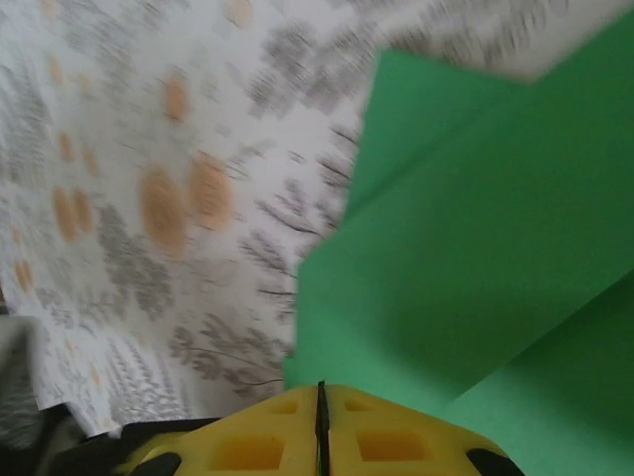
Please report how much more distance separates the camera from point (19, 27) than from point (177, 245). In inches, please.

3 in

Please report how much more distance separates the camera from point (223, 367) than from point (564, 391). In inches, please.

4 in

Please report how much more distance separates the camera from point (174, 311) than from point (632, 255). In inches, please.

5 in

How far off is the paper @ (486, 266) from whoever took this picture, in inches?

3 in

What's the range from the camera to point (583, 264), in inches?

3 in

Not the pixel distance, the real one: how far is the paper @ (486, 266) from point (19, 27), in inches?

12 in

